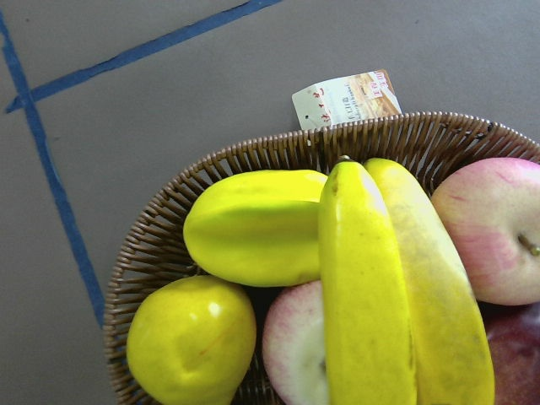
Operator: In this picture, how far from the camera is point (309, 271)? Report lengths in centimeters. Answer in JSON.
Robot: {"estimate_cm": 21.2}
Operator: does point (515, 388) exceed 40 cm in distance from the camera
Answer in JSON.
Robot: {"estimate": false}
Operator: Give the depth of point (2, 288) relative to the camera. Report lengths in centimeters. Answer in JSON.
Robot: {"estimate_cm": 28.1}
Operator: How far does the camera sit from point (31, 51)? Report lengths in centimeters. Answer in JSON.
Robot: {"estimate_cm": 29.4}
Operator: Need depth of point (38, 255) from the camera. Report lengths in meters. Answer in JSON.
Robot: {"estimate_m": 0.283}
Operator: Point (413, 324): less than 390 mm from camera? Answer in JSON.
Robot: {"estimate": true}
